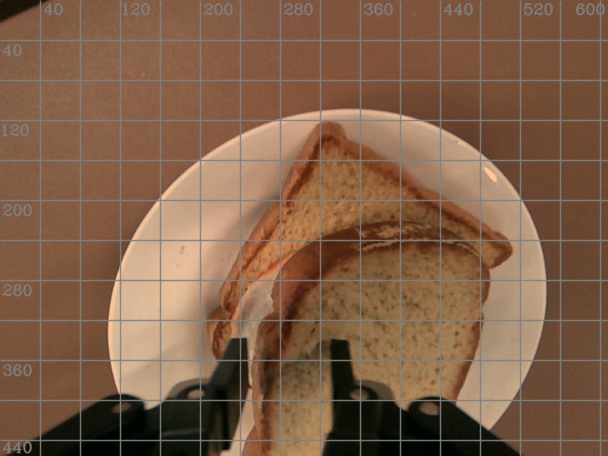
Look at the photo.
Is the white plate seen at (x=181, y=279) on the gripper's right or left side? left
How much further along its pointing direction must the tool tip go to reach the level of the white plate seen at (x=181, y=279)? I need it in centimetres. 3.7
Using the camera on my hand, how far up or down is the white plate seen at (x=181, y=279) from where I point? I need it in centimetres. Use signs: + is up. 2.5
